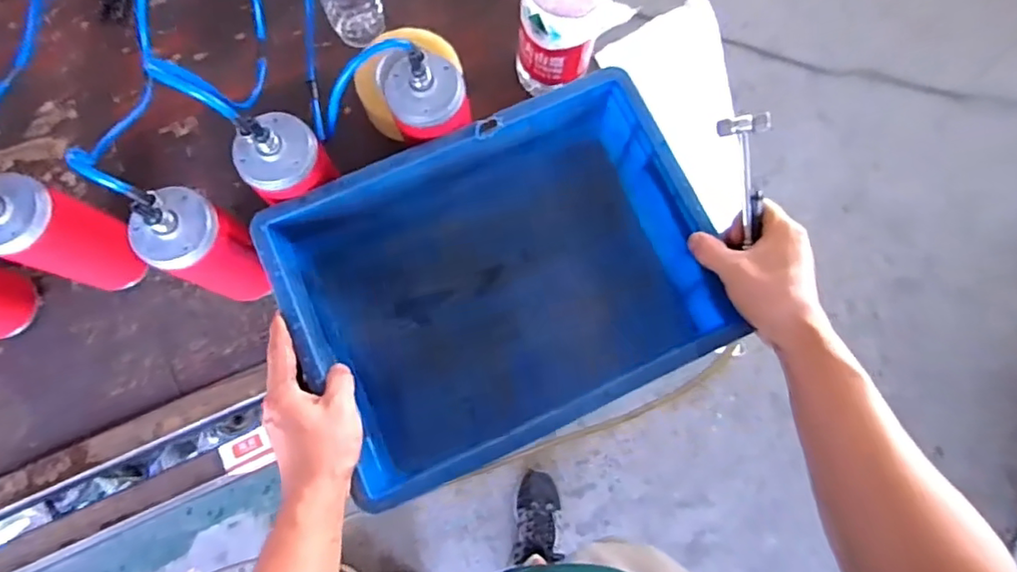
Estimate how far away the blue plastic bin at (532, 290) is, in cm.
58.7
